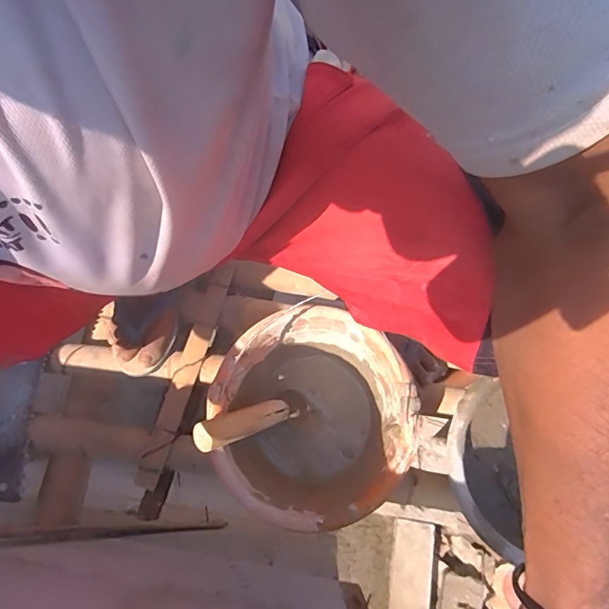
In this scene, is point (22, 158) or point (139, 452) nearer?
point (22, 158)

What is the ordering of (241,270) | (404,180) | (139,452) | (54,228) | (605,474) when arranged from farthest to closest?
(241,270) > (139,452) > (404,180) > (54,228) > (605,474)

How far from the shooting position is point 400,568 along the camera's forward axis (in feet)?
7.437

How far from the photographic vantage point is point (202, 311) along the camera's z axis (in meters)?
0.733

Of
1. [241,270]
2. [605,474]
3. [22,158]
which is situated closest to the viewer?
[22,158]

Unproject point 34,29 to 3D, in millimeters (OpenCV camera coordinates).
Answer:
(-81, -83, 131)

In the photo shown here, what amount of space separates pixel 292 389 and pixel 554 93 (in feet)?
1.832

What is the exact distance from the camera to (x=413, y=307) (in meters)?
0.304

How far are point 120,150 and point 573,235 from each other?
189 millimetres

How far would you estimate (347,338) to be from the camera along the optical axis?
1.926ft

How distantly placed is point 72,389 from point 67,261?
1.903ft

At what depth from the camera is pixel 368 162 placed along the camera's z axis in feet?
1.144

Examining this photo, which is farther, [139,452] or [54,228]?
[139,452]

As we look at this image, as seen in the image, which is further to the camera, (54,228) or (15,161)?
(54,228)

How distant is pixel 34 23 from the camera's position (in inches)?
5.11

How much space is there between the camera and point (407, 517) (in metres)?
2.300

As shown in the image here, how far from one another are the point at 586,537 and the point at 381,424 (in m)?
0.375

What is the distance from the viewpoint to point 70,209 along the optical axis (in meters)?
0.208

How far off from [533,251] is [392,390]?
0.377m

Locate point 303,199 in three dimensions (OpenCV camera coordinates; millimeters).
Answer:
(-1, -93, 386)

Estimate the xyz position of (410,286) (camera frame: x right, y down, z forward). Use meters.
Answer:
(0.074, -0.012, 0.303)

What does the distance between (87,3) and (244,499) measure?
480 millimetres

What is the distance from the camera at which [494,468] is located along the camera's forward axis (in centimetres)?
57.2
